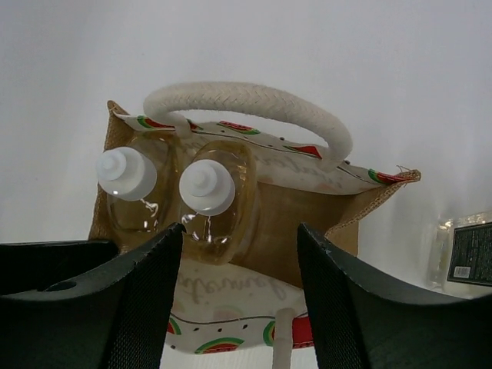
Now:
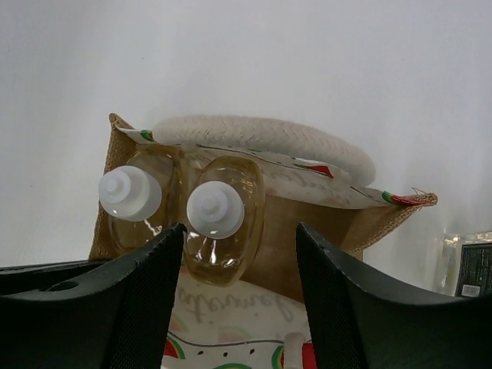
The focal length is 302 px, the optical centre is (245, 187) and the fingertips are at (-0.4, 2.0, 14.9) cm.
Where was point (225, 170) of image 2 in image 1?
[216, 152]
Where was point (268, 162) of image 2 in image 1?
[260, 146]
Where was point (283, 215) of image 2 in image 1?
[279, 203]
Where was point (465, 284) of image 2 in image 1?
[457, 266]
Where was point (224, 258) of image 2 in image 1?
[217, 236]
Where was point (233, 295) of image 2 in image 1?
[229, 278]
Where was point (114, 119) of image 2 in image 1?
[112, 106]
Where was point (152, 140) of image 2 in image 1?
[149, 126]
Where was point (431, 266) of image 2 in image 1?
[426, 251]
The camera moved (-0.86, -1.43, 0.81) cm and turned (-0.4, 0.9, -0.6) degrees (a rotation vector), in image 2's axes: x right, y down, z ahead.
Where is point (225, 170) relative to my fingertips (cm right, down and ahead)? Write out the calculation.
In image 1: (216, 152)
Lens distortion: small
With the camera's turn undone = (216, 152) rotated by (0.4, -0.9, 0.6) degrees = (212, 149)
Parallax in y = 149 - 170 = -21 px
Pixels from centre = 149 - 187 = -38 px
Depth = (focal length * move down - pixels from centre * move ahead) / parallax = (302 * (-1.43) - (-38) * 0.81) / (-21) = (-431.86 - (-30.78)) / (-21) = -401.08 / (-21) = 19.1 cm
Right of the camera = (x - centre x) * depth / focal length = (225 - 245) * 19.1 / 302 = -1.3 cm
Down from the camera = (y - centre y) * depth / focal length = (170 - 187) * 19.1 / 302 = -1.1 cm
From the fingertips = (right, down, depth) - fingertips = (-1.3, -1.1, 19.1) - (-0.4, 2.0, 14.9) = (-0.9, -3.1, 4.2) cm
If I closed now, would that point be between the fingertips? no
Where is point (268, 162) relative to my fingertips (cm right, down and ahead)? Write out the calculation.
In image 1: (260, 146)
Lens distortion: small
With the camera's turn undone = (260, 146) rotated by (0.4, -0.9, 0.6) degrees = (256, 144)
Parallax in y = 144 - 162 = -18 px
Pixels from centre = 144 - 187 = -43 px
Depth = (focal length * move down - pixels from centre * move ahead) / parallax = (302 * (-1.43) - (-43) * 0.81) / (-18) = (-431.86 - (-34.83)) / (-18) = -397.03 / (-18) = 22.1 cm
Right of the camera = (x - centre x) * depth / focal length = (268 - 245) * 22.1 / 302 = 1.7 cm
Down from the camera = (y - centre y) * depth / focal length = (162 - 187) * 22.1 / 302 = -1.8 cm
From the fingertips = (right, down, depth) - fingertips = (1.7, -1.8, 22.1) - (-0.4, 2.0, 14.9) = (2.1, -3.8, 7.2) cm
If I closed now, would that point be between the fingertips? no
